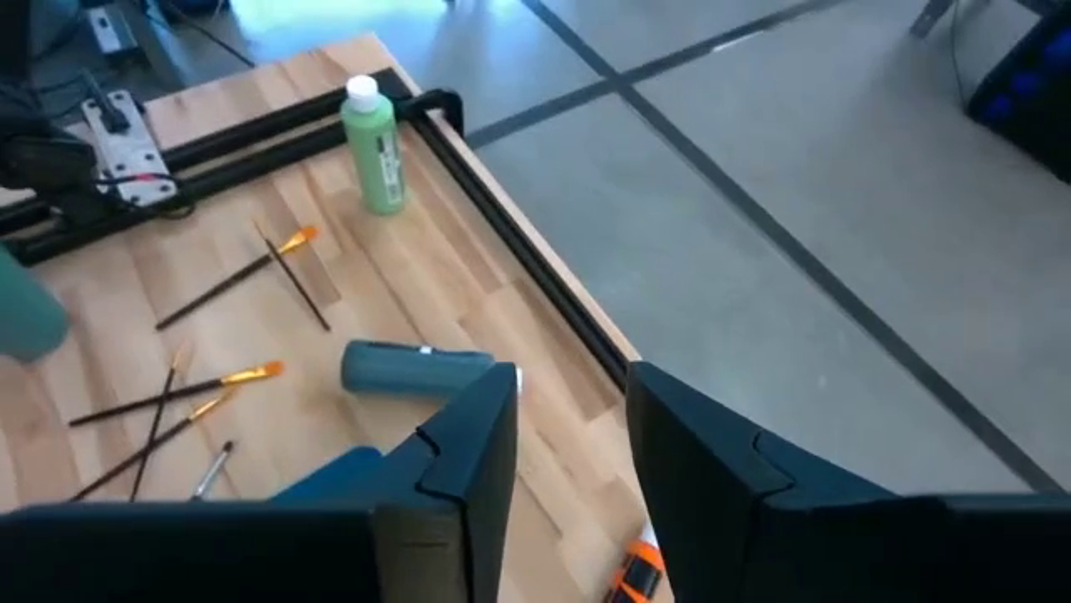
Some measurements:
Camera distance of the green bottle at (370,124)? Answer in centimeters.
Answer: Around 52.6cm
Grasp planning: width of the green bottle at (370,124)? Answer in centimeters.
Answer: Around 4.7cm
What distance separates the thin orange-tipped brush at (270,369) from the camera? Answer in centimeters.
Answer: Around 52.8cm
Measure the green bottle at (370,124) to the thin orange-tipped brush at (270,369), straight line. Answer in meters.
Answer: Around 0.257m
